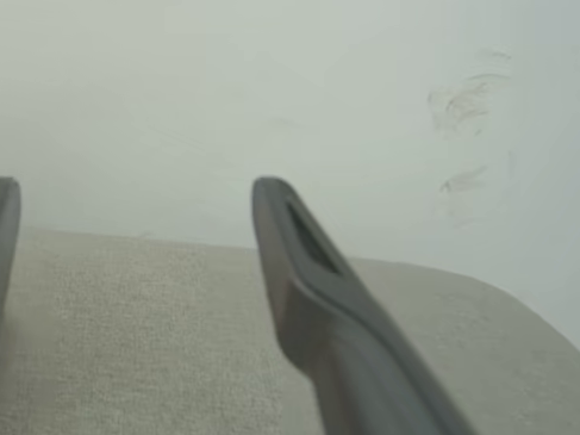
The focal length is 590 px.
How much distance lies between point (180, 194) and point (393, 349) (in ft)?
1.99

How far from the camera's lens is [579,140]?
753 mm

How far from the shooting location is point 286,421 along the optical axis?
1.106 feet

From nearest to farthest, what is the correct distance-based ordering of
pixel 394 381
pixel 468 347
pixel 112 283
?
pixel 394 381
pixel 112 283
pixel 468 347

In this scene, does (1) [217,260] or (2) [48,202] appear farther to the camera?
(2) [48,202]

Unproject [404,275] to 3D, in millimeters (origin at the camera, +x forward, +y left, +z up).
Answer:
(557, -95, -50)

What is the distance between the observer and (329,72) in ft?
2.13

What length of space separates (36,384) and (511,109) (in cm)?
59.9

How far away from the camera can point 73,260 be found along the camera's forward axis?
43.3 centimetres

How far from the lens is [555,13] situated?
2.240 ft

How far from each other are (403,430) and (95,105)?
0.59 m

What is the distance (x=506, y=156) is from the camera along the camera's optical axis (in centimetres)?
74.1

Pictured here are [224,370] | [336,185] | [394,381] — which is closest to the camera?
[394,381]

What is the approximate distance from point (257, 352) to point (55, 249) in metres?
0.18

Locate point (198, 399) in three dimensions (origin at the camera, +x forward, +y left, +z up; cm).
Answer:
(33.1, 5.1, -10.2)

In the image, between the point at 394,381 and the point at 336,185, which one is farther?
the point at 336,185

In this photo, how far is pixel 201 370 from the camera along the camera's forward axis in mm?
353

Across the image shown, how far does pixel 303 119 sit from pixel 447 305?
0.26 metres

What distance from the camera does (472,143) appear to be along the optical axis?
2.377 feet

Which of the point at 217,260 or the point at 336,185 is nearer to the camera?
the point at 217,260

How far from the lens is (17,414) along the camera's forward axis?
0.28 metres

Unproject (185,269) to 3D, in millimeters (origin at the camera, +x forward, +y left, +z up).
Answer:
(460, 82, -42)

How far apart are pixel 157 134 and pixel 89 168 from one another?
0.290ft
